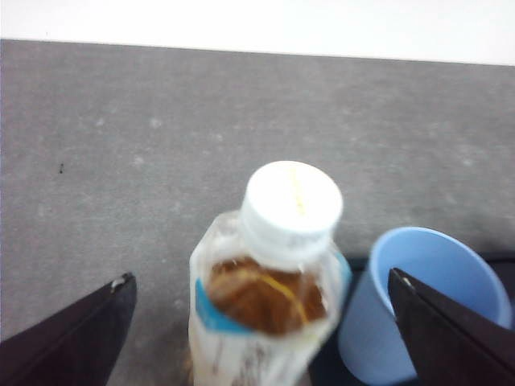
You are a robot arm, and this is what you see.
Question: Tell me if the white cap is wider than 7 centimetres.
[A] No [B] Yes
Answer: A

Question: distance from camera to the white cap?
[A] 11.3 centimetres [B] 6.9 centimetres [C] 2.6 centimetres [D] 4.3 centimetres
Answer: A

